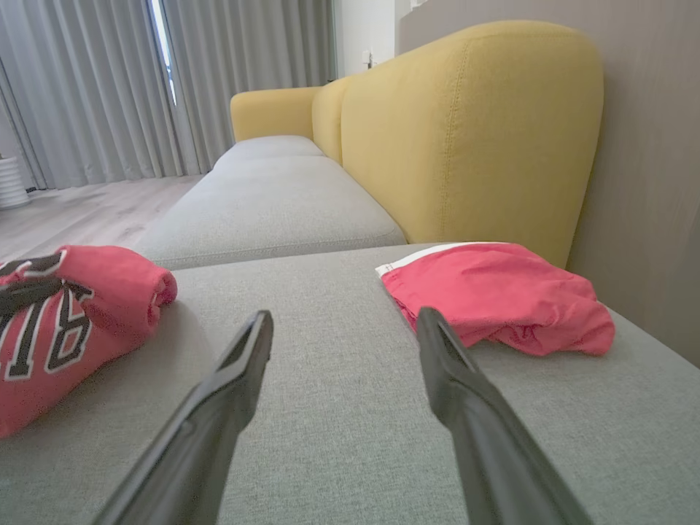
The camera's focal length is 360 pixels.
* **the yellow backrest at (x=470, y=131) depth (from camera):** 608 millimetres
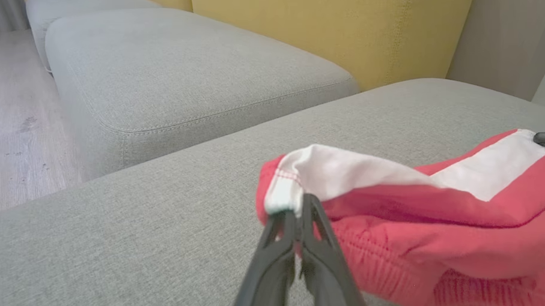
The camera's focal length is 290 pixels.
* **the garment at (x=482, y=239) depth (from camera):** 108 millimetres
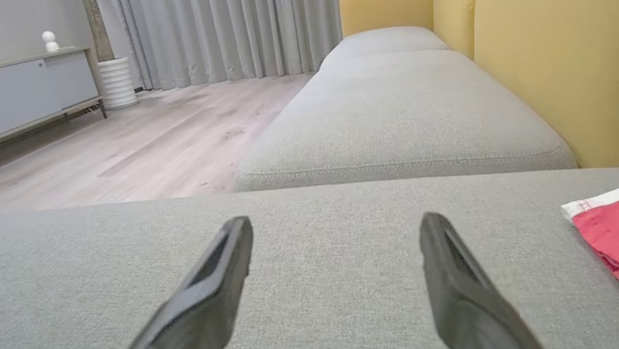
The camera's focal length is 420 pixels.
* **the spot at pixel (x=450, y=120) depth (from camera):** 697 millimetres
